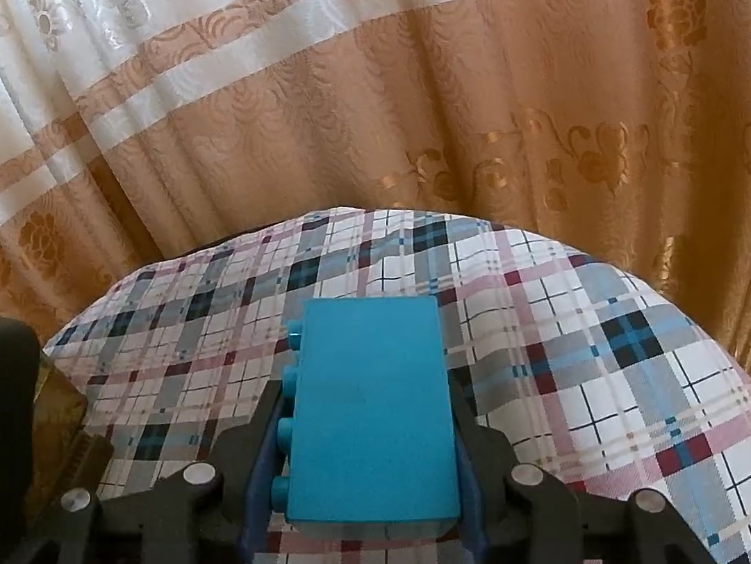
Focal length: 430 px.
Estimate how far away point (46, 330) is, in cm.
56.5
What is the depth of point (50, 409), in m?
0.218
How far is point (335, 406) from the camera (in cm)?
9.9
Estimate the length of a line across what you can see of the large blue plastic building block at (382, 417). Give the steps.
Real size ≈ 4.1 cm
Opposite edges: (282, 420), (451, 415)
Size in the image = √((451 − 282)² + (420 − 415)²) = 169 px
